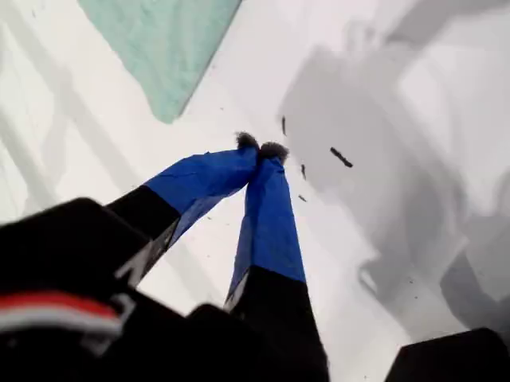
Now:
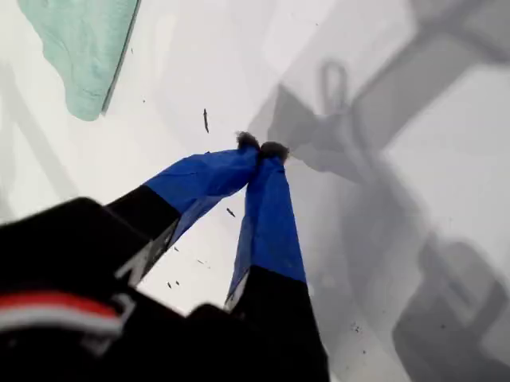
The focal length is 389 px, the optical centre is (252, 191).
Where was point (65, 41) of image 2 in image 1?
[149, 56]
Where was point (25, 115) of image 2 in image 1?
[94, 117]
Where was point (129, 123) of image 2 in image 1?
[207, 125]
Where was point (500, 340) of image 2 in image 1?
out of view
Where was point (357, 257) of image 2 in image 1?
[414, 225]
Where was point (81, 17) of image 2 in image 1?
[170, 38]
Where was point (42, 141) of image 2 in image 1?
[111, 139]
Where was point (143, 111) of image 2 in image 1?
[223, 115]
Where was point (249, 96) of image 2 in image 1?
[325, 104]
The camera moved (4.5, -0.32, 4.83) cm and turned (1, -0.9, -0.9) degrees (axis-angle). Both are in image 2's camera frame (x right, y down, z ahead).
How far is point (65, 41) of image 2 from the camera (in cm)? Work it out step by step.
Match in image 1: (149, 56)
Lens distortion: small
Without the rotation = (149, 56) rotated by (-1, 0.9, 0.9) degrees = (158, 63)
Parallax in x = 158 - 65 = 93 px
Pixels from centre = 158 - 252 = -94 px
Depth = (focal length × move right - pixels from centre × move ahead) / parallax = (389 × 4.5 - (-94) × 4.83) / 93 = (1750.5 - (-454.02)) / 93 = 2204.52 / 93 = 23.7 cm
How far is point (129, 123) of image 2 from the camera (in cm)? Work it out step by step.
Match in image 1: (207, 125)
Lens distortion: small
Without the rotation = (207, 125) rotated by (-1, 0.9, 0.9) degrees = (214, 131)
Parallax in x = 214 - 129 = 85 px
Pixels from centre = 214 - 252 = -38 px
Depth = (focal length × move right - pixels from centre × move ahead) / parallax = (389 × 4.5 - (-38) × 4.83) / 85 = (1750.5 - (-183.54)) / 85 = 1934.04 / 85 = 22.8 cm
